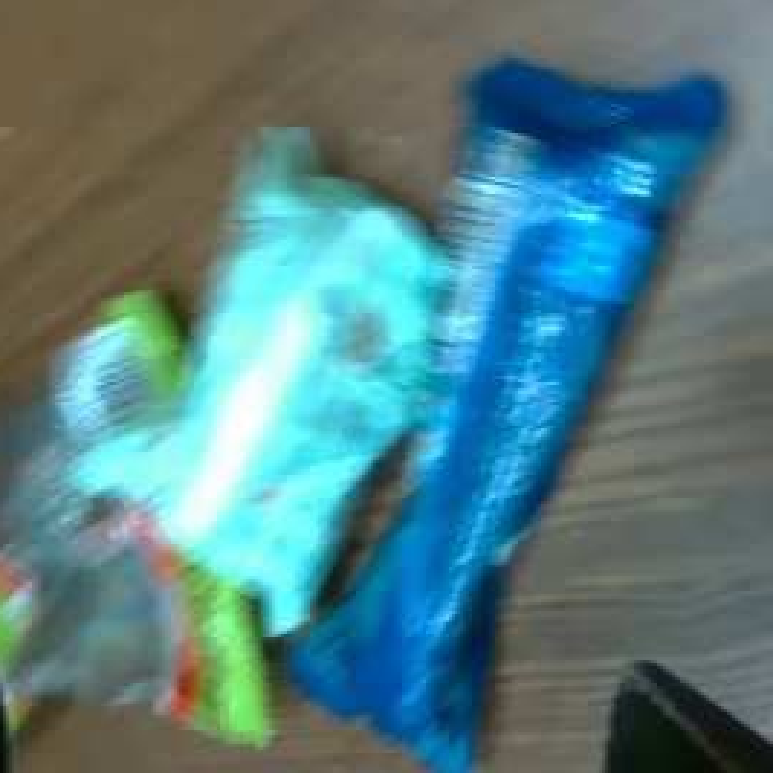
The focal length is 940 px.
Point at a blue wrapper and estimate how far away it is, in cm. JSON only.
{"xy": [583, 154], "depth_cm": 20.4}
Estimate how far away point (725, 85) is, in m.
0.212
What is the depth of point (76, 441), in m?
0.297
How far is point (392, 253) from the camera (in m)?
0.240
